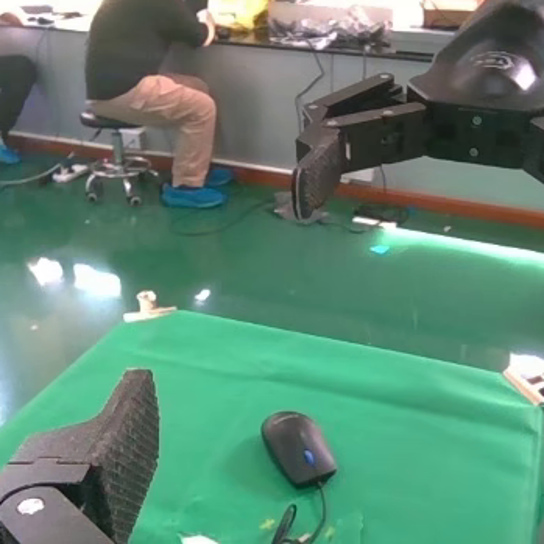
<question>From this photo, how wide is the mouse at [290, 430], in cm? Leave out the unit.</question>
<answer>5.9</answer>
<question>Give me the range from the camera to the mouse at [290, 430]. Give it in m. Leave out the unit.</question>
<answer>0.748</answer>
